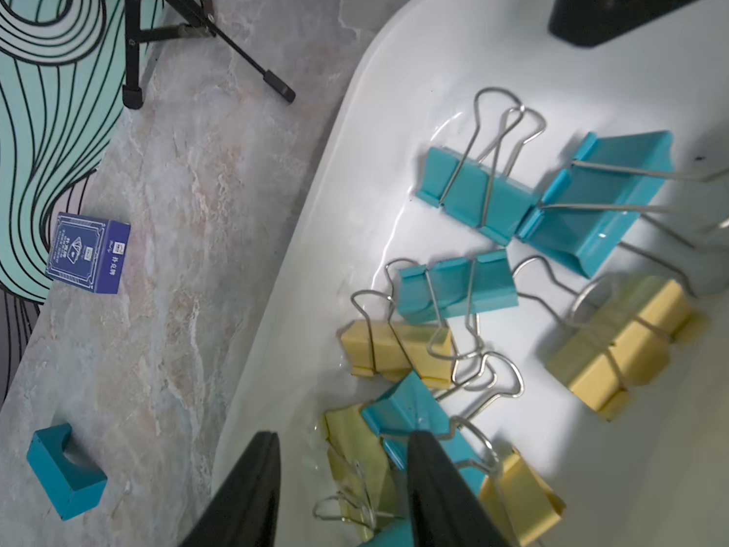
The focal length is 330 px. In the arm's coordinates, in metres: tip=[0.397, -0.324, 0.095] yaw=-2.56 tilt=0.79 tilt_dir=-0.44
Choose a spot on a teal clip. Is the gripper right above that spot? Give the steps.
Teal clip: at (406, 410)
Going straight down, the gripper lands at: (405, 403)
Gap right in the image ≈ 0.000 m
Gap up in the image ≈ -0.004 m
Image right, in the arm's axes = (cos(yaw), sin(yaw)) = (cos(-2.56), sin(-2.56)) = (-0.836, -0.549)
Image up, in the arm's axes = (-sin(yaw), cos(yaw)) = (0.549, -0.836)
Move = gap right × image right + gap up × image up = 0.000 × (-0.836, -0.549) + (-0.004) × (0.549, -0.836) = (-0.002, 0.003) m
New position = tip + move = (0.397, -0.324) + (-0.002, 0.003) = (0.395, -0.321) m
Distance to move = √((-0.002)² + 0.003²) = 0.004 m
Lined up (within 0.02 m)? 0.004 < 0.02, so yes
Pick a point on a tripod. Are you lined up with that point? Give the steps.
Tripod: at (163, 30)
Going straight down, the gripper lands at: (405, 403)
Gap right in the image ≈ -0.182 m
Gap up in the image ≈ 0.249 m
Image right, in the arm's axes = (cos(yaw), sin(yaw)) = (cos(-2.56), sin(-2.56)) = (-0.836, -0.549)
Image up, in the arm's axes = (-sin(yaw), cos(yaw)) = (0.549, -0.836)
Move = gap right × image right + gap up × image up = -0.182 × (-0.836, -0.549) + 0.249 × (0.549, -0.836) = (0.289, -0.108) m
New position = tip + move = (0.397, -0.324) + (0.289, -0.108) = (0.686, -0.432) m
Distance to move = √(0.289² + (-0.108)²) = 0.309 m
Lined up (within 0.02 m)? 0.309 ≥ 0.02, so no
